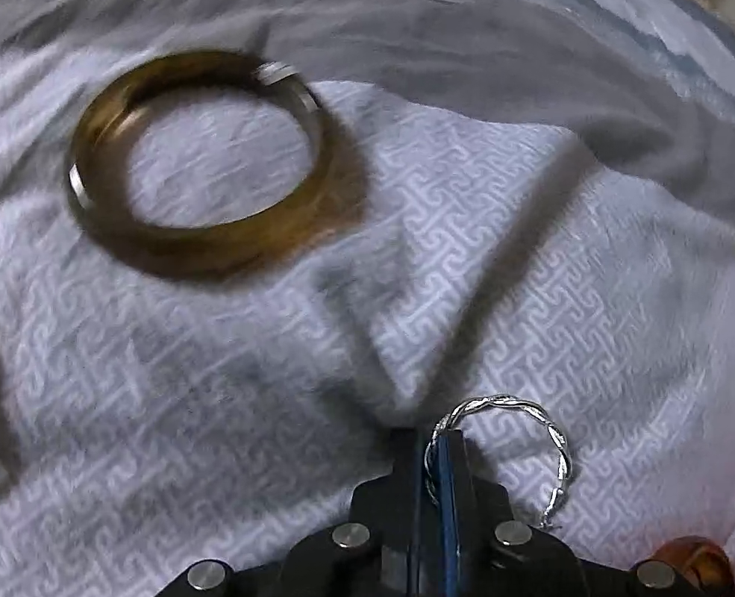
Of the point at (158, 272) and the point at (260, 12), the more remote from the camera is the point at (260, 12).
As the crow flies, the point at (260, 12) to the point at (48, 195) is 10.5 centimeters.
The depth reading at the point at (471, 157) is 13.5 centimeters.
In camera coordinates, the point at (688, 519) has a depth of 10.3 centimeters.
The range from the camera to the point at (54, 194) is 9.5 centimeters.
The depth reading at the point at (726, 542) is 10.4 centimeters.
